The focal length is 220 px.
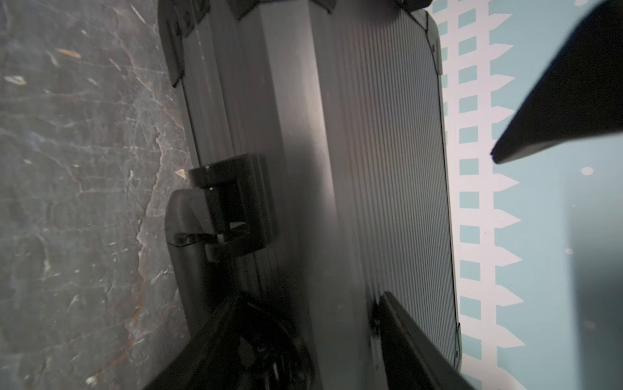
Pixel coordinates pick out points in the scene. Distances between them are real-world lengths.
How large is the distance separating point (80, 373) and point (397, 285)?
0.16 meters

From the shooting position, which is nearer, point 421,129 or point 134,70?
point 134,70

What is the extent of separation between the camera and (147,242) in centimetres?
11.7

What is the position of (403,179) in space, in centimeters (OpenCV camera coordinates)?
(6.0, -0.6, 13.5)

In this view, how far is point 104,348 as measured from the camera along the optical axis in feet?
0.34

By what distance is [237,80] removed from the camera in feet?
0.26

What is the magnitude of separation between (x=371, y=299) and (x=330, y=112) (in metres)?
0.07

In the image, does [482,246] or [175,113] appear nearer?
[175,113]

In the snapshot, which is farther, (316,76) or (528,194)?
(528,194)

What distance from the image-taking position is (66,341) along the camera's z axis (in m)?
0.10

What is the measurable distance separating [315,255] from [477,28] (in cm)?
60.5

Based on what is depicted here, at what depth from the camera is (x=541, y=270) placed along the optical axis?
34.4 cm

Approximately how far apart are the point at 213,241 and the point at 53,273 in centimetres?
7.3

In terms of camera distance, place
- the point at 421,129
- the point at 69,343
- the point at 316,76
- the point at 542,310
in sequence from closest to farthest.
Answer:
the point at 316,76, the point at 69,343, the point at 421,129, the point at 542,310

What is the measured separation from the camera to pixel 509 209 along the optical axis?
37.8 cm

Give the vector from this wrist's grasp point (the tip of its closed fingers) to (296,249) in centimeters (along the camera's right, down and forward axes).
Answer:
(-0.4, -3.2, -2.0)

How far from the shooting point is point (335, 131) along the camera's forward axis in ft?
0.25

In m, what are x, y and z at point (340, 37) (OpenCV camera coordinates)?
(0.013, -0.054, 0.084)

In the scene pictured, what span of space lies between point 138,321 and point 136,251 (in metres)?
0.03

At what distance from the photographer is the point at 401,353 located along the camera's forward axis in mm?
61

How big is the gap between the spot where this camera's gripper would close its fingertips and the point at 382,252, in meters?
0.04

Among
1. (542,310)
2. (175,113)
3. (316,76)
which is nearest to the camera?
(316,76)

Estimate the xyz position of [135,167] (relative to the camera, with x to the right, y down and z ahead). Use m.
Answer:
(-0.090, -0.011, 0.114)

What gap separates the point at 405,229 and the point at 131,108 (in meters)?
0.17

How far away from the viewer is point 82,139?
0.10 metres

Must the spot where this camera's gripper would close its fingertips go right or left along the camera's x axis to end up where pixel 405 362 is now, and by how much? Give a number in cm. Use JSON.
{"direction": "right", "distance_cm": 2.6}

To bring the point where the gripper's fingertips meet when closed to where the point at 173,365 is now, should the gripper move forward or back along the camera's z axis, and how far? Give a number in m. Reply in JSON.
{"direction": "back", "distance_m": 0.031}
